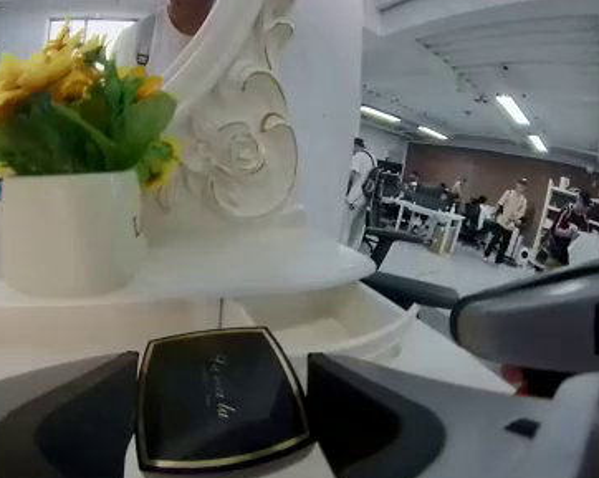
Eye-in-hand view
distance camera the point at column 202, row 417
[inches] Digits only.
3.2

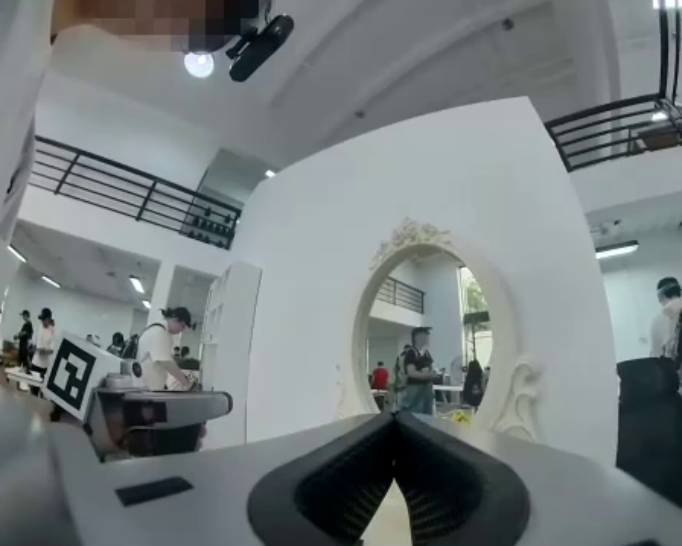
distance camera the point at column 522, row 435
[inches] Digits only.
11.3

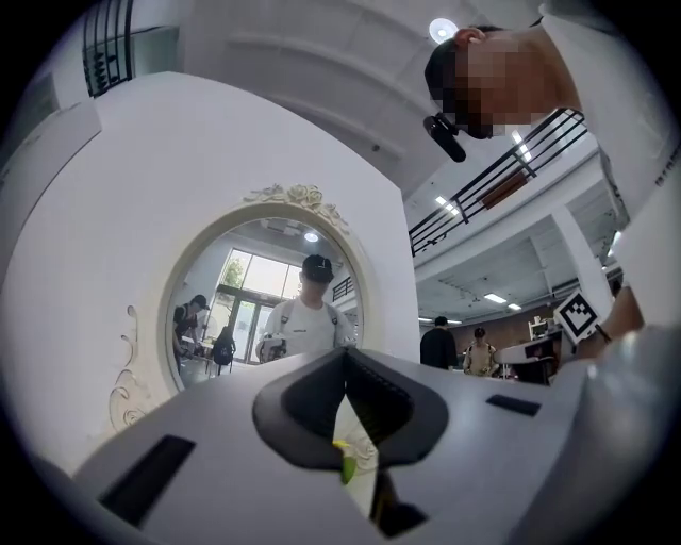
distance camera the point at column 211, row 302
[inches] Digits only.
11.6

